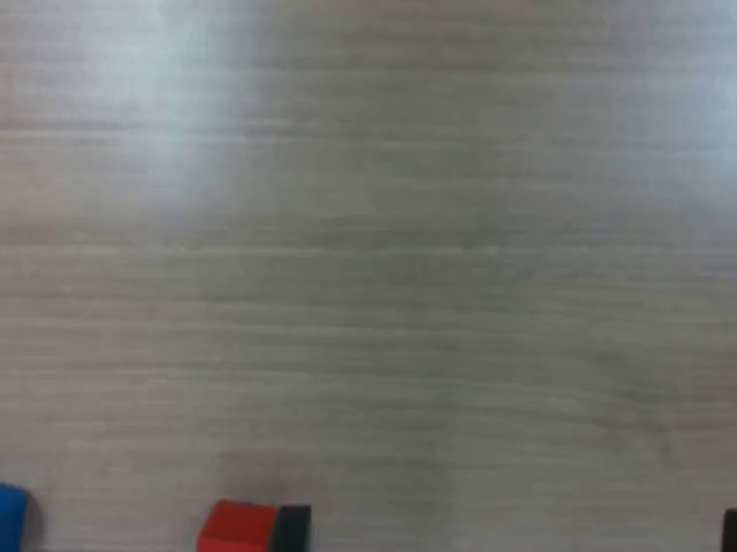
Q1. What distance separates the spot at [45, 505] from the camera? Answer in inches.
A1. 9.5 in.

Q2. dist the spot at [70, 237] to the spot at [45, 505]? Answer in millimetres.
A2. 92 mm.

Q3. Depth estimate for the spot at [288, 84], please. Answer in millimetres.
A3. 222 mm.

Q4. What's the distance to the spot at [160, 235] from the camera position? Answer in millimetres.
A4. 229 mm.

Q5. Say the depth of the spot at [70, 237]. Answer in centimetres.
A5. 22.9 cm.

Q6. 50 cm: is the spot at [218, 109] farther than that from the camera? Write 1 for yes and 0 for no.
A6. 0

